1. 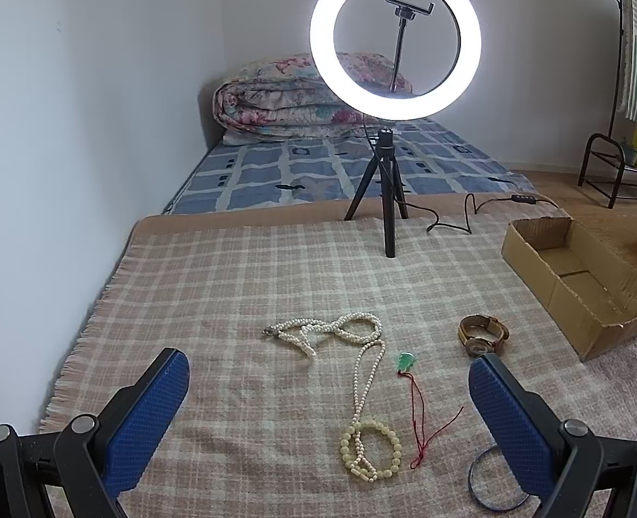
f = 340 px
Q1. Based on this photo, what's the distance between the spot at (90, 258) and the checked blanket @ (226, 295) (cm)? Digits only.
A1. 24.8

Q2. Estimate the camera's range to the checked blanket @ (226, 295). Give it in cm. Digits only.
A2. 46.9

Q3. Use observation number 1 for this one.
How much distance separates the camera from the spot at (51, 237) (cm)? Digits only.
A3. 36.2

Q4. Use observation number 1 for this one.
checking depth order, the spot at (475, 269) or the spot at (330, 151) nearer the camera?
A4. spot at (475, 269)

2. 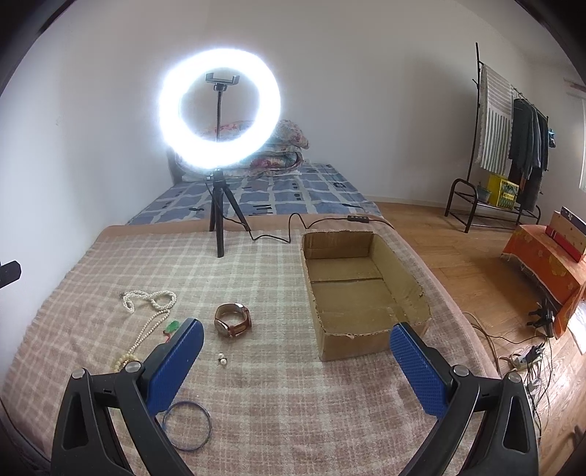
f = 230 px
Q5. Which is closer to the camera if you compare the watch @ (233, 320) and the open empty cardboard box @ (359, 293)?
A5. watch

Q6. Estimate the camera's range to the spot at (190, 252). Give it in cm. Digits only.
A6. 50.9

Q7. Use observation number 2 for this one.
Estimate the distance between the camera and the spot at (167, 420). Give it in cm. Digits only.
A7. 19.2

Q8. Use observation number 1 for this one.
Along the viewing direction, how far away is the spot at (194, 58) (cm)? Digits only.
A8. 97.5

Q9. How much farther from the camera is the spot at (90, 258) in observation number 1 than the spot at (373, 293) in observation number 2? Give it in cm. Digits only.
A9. 7.2

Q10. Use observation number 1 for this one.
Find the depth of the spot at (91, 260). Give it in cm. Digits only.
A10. 46.9

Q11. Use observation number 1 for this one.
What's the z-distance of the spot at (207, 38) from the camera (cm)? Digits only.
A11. 111.1

